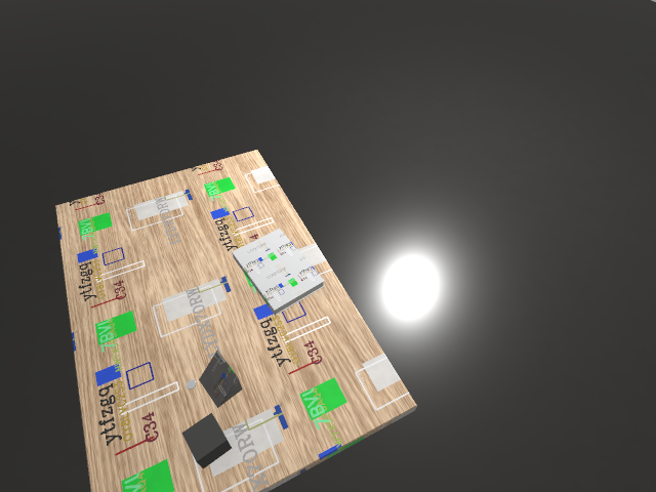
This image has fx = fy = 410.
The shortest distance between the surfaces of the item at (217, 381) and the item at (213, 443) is 2.4 centimetres.
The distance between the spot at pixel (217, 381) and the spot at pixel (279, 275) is 25.8 centimetres.
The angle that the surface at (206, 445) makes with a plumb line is 89°.
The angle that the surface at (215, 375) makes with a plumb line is 42°.
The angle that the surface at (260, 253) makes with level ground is 0°.
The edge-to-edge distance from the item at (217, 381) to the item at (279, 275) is 14.0 centimetres.
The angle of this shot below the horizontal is 51°.
